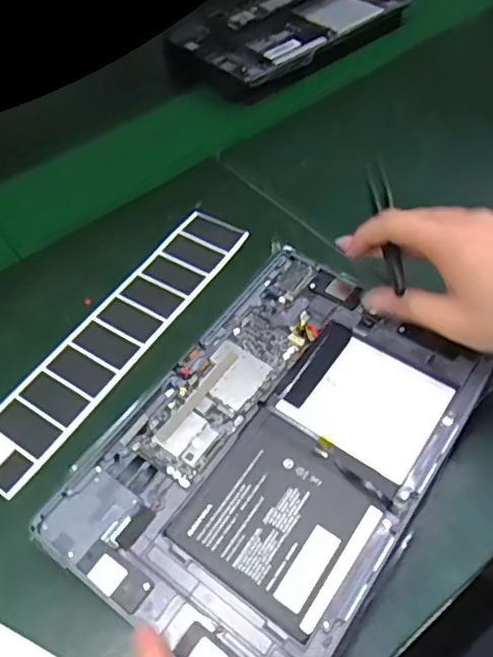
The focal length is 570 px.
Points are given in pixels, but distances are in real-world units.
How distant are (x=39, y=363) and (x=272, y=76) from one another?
374 mm

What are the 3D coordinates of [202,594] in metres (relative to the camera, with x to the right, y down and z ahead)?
(-0.023, 0.137, 0.291)

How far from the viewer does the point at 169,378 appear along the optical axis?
36.4 cm

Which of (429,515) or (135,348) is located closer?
(429,515)

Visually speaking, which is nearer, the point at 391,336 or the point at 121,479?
the point at 121,479

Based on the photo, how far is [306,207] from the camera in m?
0.492

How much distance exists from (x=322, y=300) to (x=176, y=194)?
0.196 metres

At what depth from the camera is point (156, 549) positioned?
0.997 feet

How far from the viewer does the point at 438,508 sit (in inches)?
13.48

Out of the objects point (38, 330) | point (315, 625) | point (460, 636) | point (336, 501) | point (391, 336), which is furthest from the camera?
point (460, 636)

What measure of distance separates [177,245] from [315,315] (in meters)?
0.145

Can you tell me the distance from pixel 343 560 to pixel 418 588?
2.06 inches

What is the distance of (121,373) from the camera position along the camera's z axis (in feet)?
1.313

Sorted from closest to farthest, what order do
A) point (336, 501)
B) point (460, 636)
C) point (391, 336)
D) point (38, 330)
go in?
point (336, 501) < point (391, 336) < point (38, 330) < point (460, 636)

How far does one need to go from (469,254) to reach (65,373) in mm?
277

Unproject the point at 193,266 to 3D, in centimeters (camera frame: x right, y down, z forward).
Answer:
(-4.3, -4.9, 45.6)

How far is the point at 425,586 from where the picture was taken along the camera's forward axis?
0.314m

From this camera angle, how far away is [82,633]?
30.1 centimetres

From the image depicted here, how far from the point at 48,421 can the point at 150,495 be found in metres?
0.104

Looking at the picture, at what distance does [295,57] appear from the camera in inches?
23.50

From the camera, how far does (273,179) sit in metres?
0.517

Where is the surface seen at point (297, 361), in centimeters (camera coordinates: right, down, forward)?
(3.3, 2.2, 37.1)

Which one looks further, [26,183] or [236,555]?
[26,183]
